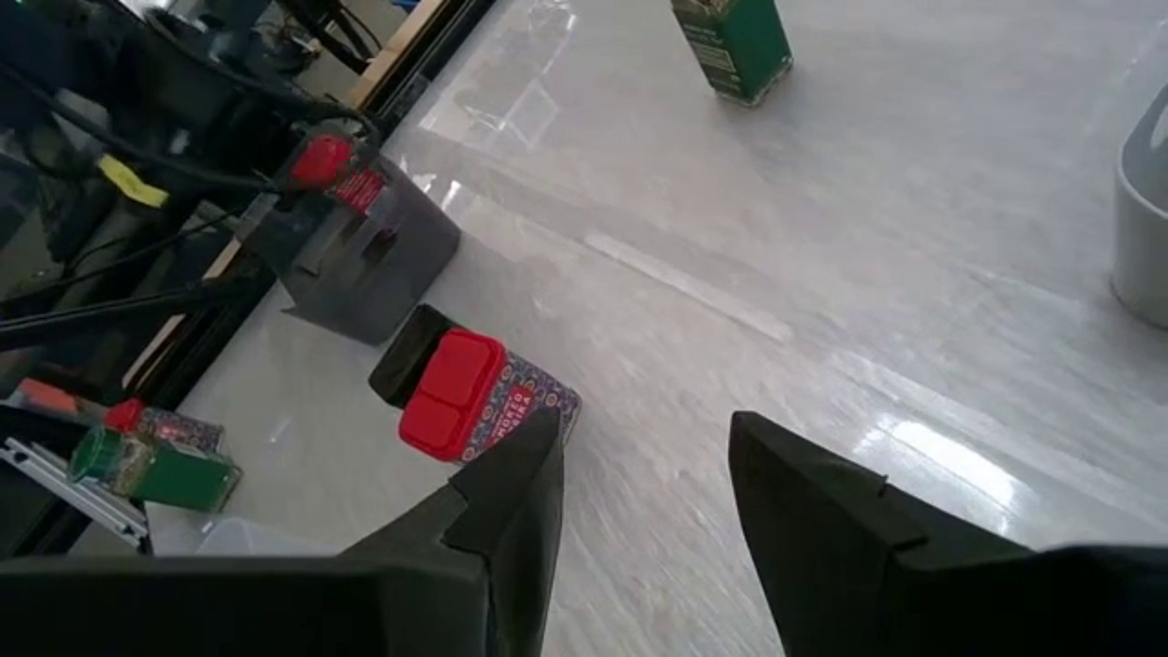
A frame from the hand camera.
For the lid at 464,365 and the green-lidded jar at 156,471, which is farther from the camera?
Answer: The green-lidded jar, I'd say.
